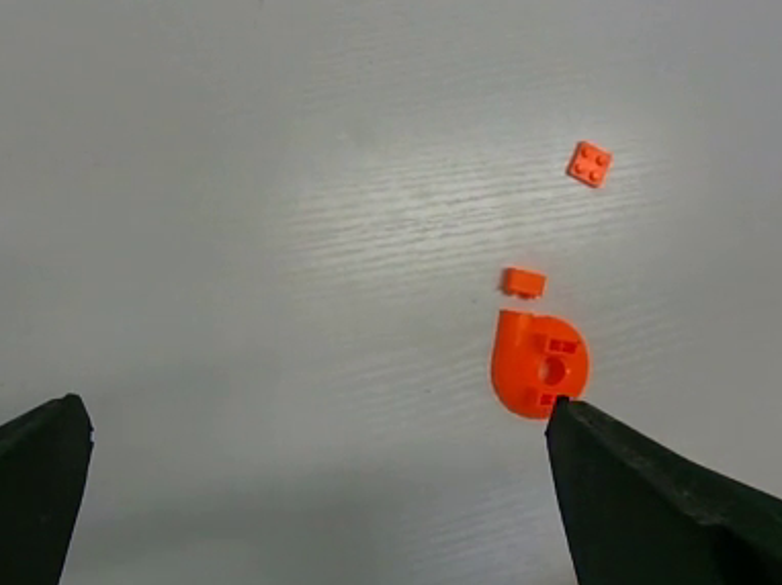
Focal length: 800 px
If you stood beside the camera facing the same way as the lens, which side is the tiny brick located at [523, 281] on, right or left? right
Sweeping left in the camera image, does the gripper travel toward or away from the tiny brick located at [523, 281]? away from
